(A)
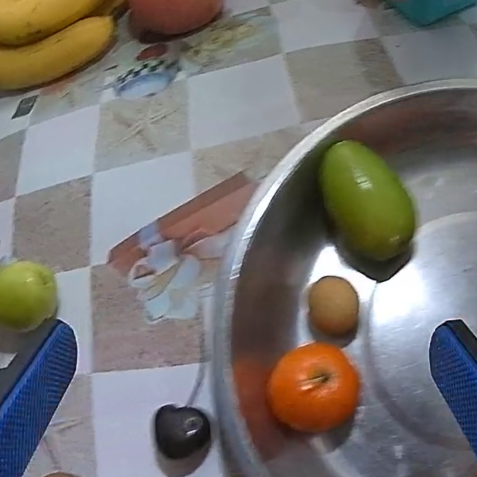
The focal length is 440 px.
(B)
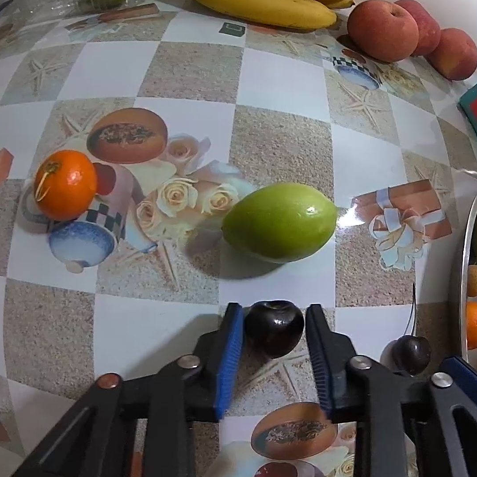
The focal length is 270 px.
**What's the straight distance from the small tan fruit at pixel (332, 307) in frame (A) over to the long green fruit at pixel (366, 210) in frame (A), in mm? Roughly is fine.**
~44 millimeters

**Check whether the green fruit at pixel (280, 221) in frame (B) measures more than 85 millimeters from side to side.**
nope

